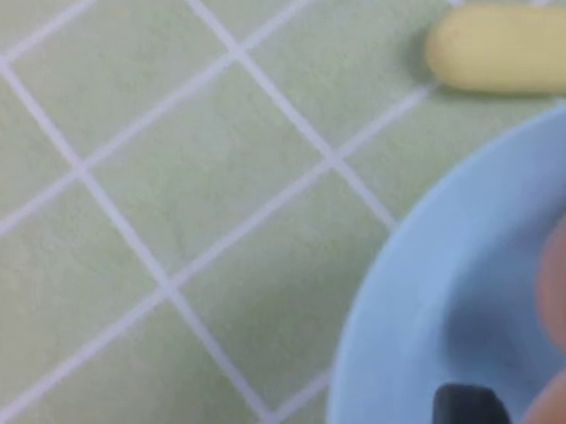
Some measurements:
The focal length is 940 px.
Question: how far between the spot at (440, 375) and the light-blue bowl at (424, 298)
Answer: 0.016 meters

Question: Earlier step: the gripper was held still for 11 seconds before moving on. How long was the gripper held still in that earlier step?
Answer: It was held still for 11 seconds.

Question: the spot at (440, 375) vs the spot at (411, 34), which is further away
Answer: The spot at (411, 34)

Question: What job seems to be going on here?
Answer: Possibly handling something at a dish

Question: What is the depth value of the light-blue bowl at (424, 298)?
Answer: 0.179 meters

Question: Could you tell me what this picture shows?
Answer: It's a close-up of a light-blue round dish on a green surface with pale grid lines, with a rounded yellow object at the top right and a dark object and some pinkish shapes at the lower right.

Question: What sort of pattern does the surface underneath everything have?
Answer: It has a tile-like grid of pale lines.

